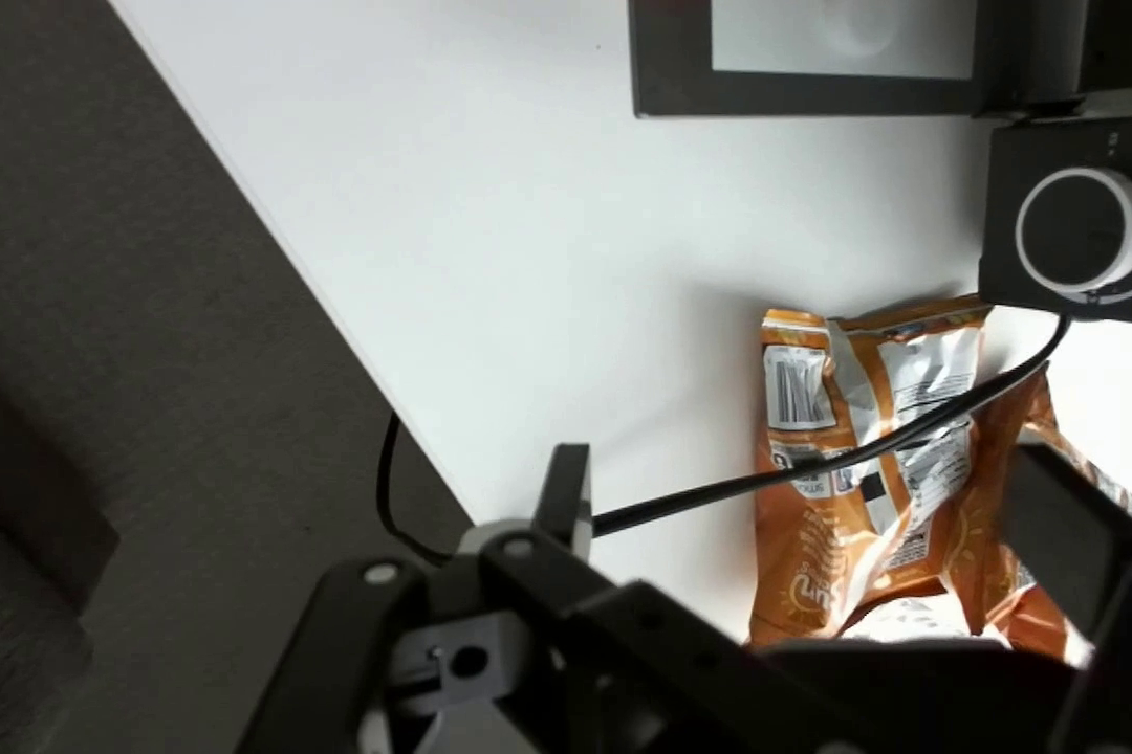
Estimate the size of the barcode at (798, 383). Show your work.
True size ≈ 3.0 cm
Opposite edges: (796, 347), (802, 428)
Size in the image = √((802 - 796)² + (428 - 347)²) = 81 px
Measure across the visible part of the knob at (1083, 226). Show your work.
True size ≈ 4.2 cm
Opposite edges: (1083, 168), (1083, 292)
Size in the image = 292 - 168 = 124 px
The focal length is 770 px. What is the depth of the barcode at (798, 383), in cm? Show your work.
Distance = focal length · true size / size in the image = 770 · 3.0 / 81 = 28.5 cm
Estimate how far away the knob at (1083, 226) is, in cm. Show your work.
Distance = focal length · true size / size in the image = 770 · 4.2 / 124 = 26.1 cm
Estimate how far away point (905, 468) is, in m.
0.308
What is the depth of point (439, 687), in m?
0.113
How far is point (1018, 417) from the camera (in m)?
0.341
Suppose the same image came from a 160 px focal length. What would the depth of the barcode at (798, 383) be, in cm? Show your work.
Distance = focal length · true size / size in the image = 160 · 3.0 / 81 = 5.9 cm
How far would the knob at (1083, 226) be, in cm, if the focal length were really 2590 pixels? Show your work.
Distance = focal length · true size / size in the image = 2590 · 4.2 / 124 = 87.7 cm
